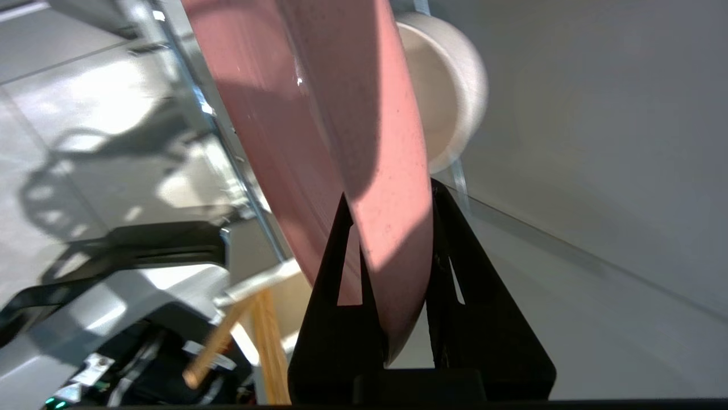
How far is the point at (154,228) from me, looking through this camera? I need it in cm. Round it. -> 80 cm.
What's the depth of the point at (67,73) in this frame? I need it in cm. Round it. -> 67 cm.
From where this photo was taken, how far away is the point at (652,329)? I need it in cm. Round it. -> 34 cm.
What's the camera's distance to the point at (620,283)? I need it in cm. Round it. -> 36 cm.
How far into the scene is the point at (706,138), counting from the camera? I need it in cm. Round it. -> 23 cm.
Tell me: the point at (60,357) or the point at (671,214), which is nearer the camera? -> The point at (671,214).
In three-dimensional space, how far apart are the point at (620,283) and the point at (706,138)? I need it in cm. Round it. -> 17 cm.
